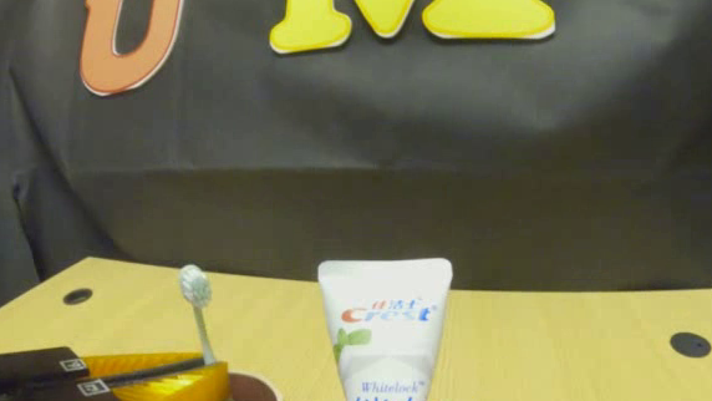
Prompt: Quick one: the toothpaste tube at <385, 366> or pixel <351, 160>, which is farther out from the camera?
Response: Between pixel <351, 160> and the toothpaste tube at <385, 366>, the greater distance from the camera belongs to pixel <351, 160>.

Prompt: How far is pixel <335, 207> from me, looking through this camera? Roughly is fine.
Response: In this image, the depth of pixel <335, 207> is roughly 53 centimetres.

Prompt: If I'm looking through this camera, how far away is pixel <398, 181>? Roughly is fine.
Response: Along the camera's viewing axis, pixel <398, 181> is 49 centimetres out.

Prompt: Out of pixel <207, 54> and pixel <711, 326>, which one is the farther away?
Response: Of pixel <207, 54> and pixel <711, 326>, the one sitting further away is pixel <207, 54>.

